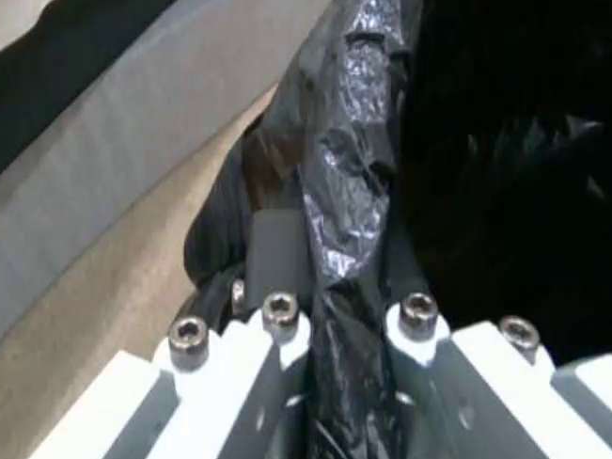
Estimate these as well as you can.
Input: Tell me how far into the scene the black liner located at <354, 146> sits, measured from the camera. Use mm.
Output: I'd say 114 millimeters.
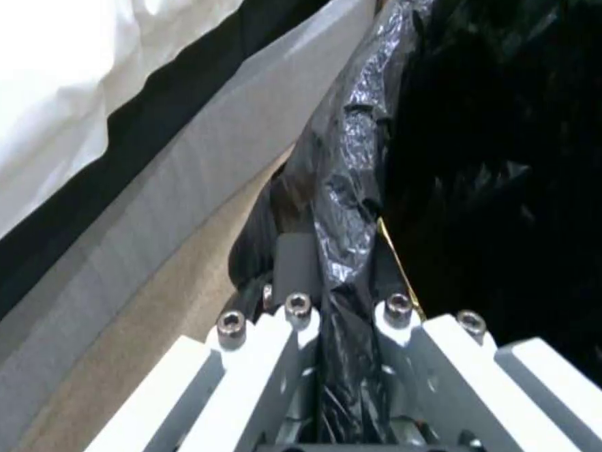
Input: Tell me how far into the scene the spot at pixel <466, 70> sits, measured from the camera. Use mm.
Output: I'd say 184 millimeters.
